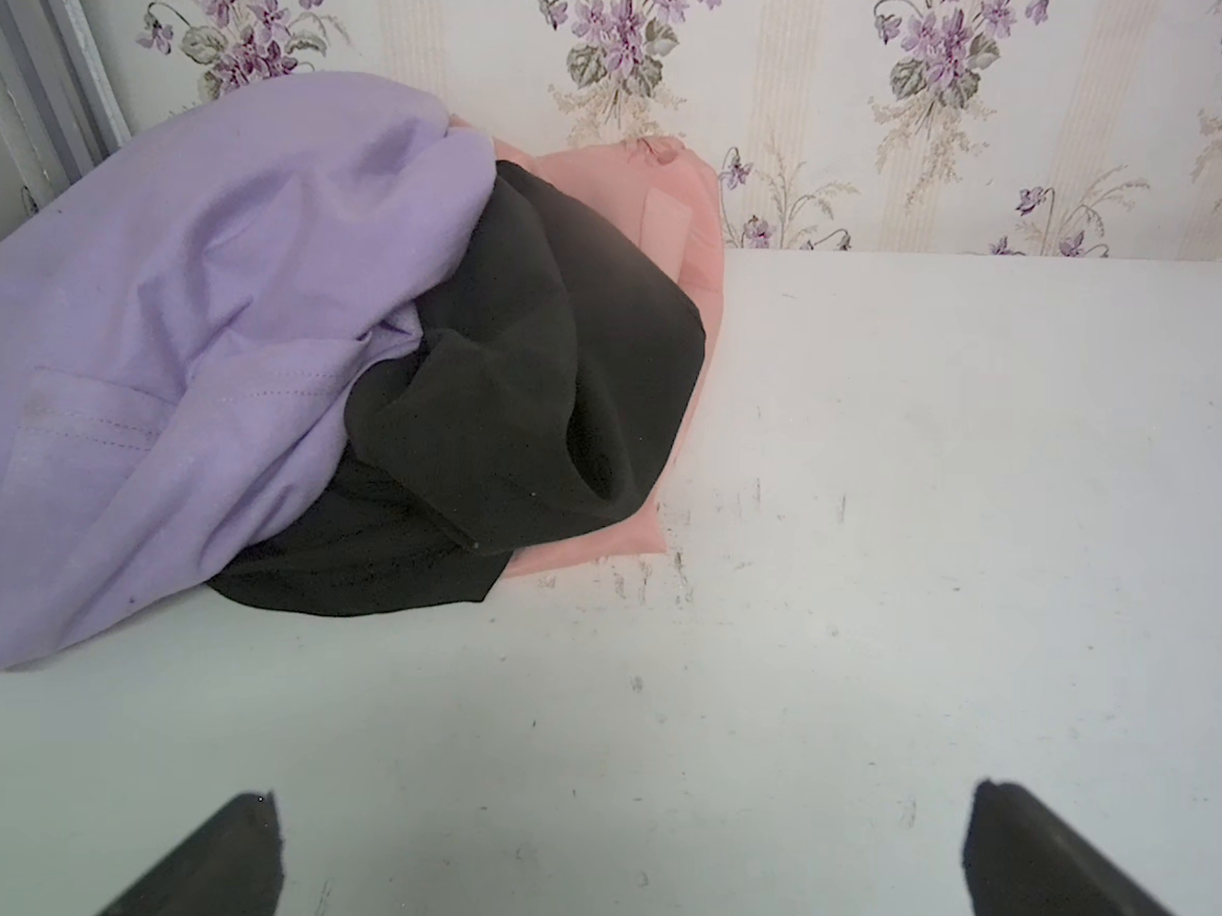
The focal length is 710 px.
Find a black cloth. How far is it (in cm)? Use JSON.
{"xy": [514, 430], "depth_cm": 19.3}
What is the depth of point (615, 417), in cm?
23.1
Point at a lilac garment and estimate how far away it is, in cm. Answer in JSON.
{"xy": [39, 417], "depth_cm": 22.4}
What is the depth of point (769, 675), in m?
0.25
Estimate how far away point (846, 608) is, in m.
0.27
